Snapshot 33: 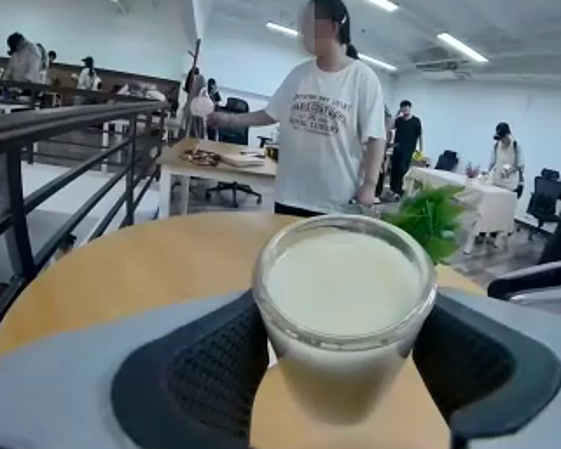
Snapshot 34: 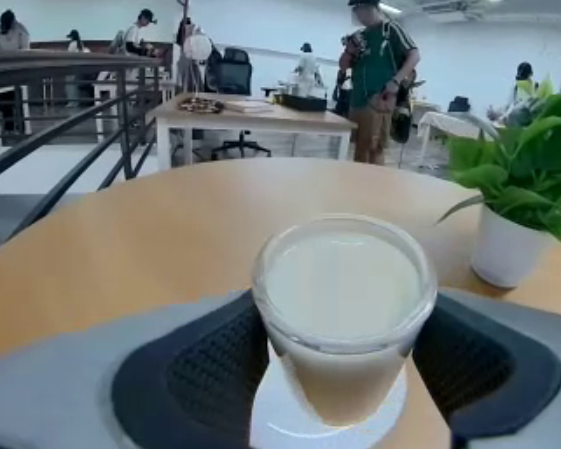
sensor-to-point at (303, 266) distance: 0.1 metres.
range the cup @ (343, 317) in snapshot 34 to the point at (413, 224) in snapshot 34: 0.4 metres.
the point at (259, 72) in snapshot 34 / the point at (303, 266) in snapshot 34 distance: 6.2 metres.
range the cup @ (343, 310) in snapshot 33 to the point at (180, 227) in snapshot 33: 0.7 metres.
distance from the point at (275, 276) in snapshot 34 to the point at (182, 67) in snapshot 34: 2.7 metres.
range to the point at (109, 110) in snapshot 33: 1.1 metres.
